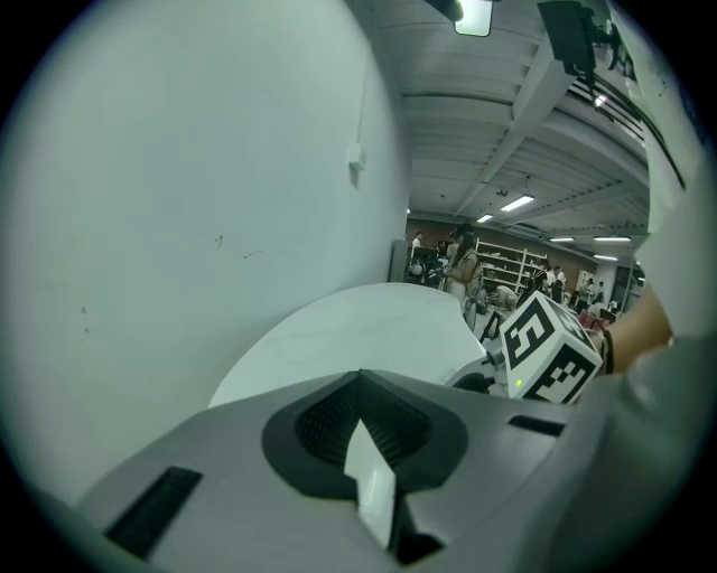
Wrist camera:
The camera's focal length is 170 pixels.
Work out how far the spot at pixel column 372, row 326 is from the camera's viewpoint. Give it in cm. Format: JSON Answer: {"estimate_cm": 46.3}
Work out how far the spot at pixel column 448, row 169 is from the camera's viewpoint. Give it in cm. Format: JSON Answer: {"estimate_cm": 247.5}
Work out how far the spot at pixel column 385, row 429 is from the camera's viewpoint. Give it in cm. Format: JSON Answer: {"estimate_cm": 7.1}
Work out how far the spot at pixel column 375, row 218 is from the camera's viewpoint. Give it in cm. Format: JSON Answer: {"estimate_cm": 102.2}
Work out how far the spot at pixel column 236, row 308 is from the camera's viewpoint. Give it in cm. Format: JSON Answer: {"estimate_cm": 31.3}
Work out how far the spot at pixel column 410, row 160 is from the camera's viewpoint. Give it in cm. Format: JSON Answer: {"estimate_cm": 188.4}
